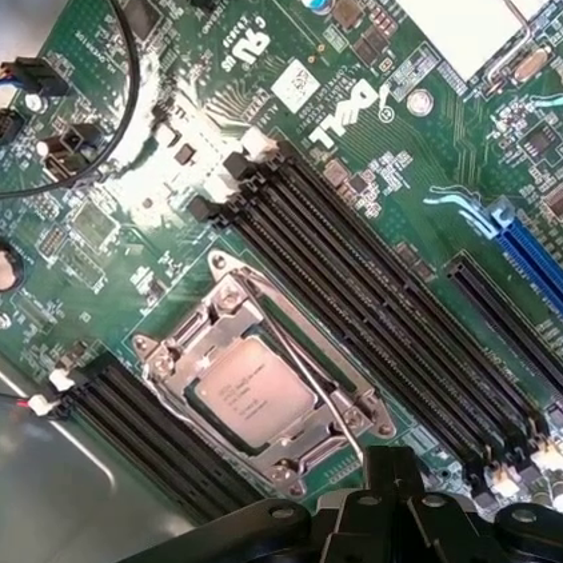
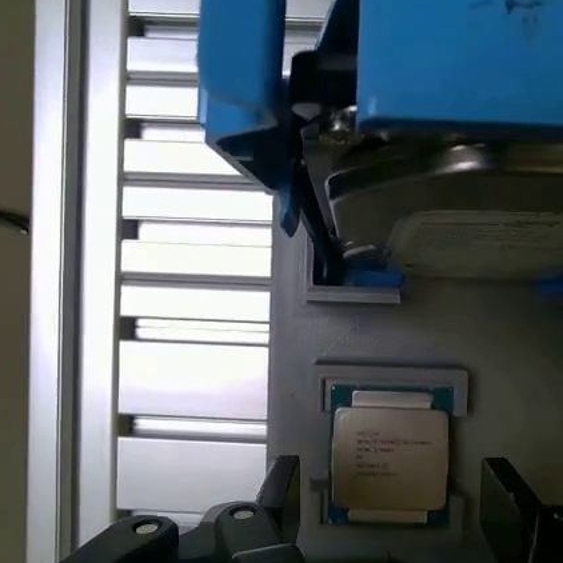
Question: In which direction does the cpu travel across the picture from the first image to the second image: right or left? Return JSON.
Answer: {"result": "right"}

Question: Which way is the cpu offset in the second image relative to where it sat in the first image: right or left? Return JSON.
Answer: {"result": "right"}

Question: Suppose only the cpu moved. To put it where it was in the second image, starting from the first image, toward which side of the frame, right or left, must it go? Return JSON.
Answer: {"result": "right"}

